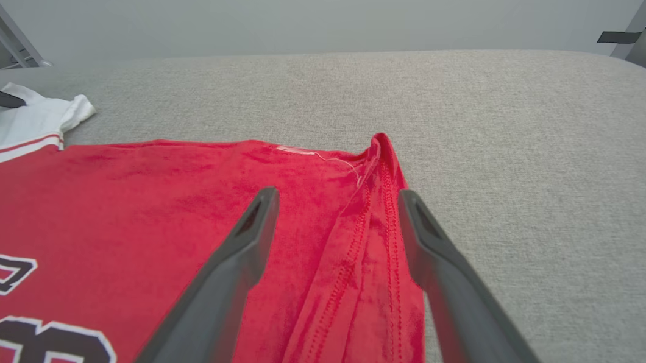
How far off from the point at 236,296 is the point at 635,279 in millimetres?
206

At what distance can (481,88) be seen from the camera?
26.9cm

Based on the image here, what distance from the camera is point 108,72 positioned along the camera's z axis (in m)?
0.351

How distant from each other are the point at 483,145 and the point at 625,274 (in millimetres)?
110

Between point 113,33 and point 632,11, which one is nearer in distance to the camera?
point 632,11

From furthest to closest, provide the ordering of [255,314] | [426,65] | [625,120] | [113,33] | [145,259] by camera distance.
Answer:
[113,33] > [426,65] > [625,120] > [145,259] > [255,314]

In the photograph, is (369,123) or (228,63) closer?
(369,123)

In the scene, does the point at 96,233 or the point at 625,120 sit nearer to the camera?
the point at 96,233

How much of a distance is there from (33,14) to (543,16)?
0.971m

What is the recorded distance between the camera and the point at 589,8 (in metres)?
0.439

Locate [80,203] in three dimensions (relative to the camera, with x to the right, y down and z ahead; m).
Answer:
(-0.167, 0.015, 0.205)

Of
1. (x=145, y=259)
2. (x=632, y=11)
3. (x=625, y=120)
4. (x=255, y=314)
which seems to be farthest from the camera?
(x=632, y=11)

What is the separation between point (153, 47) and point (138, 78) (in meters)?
0.353

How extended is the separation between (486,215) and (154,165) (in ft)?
0.749

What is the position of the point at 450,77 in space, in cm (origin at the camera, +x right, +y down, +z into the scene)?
(12.5, -10.2, 28.6)

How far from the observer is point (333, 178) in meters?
0.196

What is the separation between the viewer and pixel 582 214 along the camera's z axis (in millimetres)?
178

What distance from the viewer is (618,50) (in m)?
0.485

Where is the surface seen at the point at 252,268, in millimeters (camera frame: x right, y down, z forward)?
(-19, 24, 82)

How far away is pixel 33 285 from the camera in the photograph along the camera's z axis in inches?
6.74

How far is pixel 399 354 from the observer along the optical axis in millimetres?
138

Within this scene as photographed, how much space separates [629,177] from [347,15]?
44.9 centimetres

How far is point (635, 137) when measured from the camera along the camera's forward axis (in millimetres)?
219
